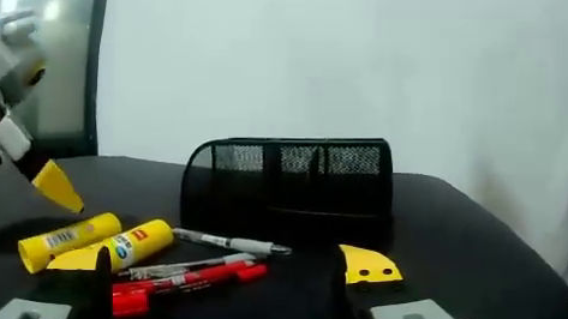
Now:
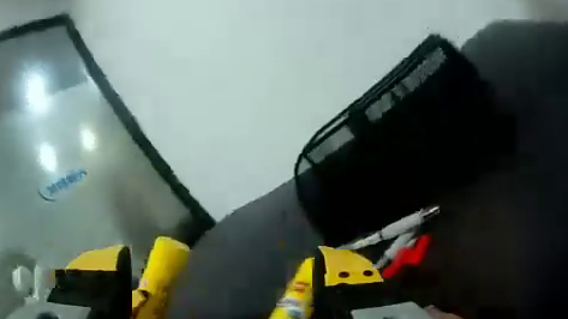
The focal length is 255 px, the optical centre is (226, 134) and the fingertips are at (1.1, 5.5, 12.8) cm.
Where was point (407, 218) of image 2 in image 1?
[257, 243]
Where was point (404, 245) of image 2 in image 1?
[243, 260]
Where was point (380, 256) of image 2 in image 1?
[217, 256]
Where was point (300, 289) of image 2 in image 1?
[138, 236]
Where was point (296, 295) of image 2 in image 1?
[131, 238]
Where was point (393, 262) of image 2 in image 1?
[225, 265]
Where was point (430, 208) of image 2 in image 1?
[281, 247]
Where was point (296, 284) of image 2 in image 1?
[136, 231]
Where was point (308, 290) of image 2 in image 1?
[147, 240]
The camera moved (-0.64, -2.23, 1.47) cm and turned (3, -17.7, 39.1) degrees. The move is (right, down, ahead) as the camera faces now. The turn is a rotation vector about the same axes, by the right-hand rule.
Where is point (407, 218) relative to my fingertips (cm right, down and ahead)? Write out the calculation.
Same point in image 1: (257, 243)
Lens distortion: too large to triangulate
Depth by eye ≈ 14.8 cm
Right of the camera ≈ 13.6 cm
Down from the camera ≈ 6.3 cm
From the fingertips = (right, down, depth) - fingertips = (13.6, 6.3, 14.8) - (1.1, 5.5, 12.8) = (12.5, 0.8, 2.0) cm
Between the fingers? no
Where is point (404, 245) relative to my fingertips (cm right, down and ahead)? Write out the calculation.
Same point in image 1: (243, 260)
Lens distortion: too large to triangulate
Depth by eye ≈ 14.0 cm
Right of the camera ≈ 13.0 cm
Down from the camera ≈ 8.1 cm
From the fingertips = (right, down, depth) - fingertips = (13.0, 8.1, 14.0) - (1.1, 5.5, 12.8) = (11.9, 2.6, 1.2) cm
Between the fingers? no
